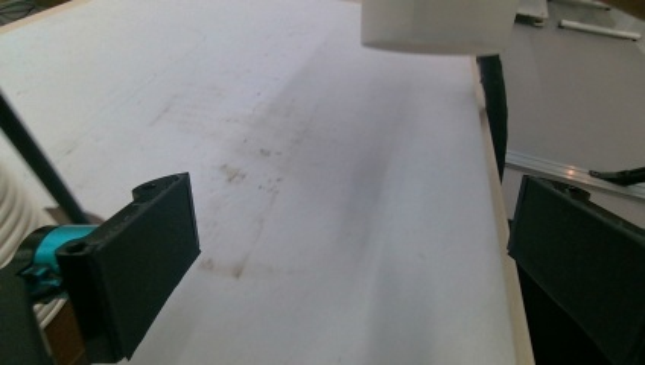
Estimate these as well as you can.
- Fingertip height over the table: 7.5 cm.
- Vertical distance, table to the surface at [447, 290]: 0.0 cm.
